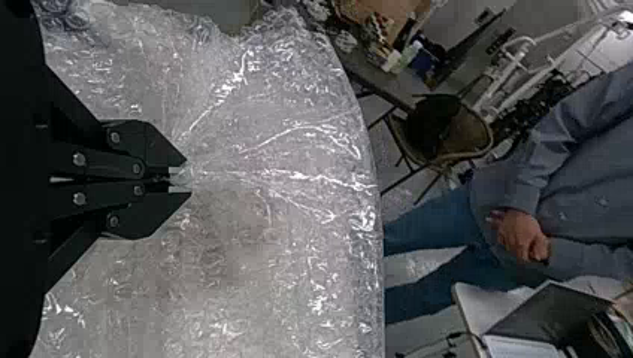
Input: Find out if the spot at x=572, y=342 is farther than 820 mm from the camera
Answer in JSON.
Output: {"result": true}
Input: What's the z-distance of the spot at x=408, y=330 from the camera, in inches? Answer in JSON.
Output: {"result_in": 68.2}
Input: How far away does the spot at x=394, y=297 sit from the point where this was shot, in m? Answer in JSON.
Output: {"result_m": 1.308}
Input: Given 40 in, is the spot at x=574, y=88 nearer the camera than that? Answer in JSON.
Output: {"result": false}
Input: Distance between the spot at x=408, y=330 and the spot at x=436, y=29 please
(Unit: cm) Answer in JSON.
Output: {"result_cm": 464.3}
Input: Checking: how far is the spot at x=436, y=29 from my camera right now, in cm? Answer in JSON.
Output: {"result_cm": 493.6}
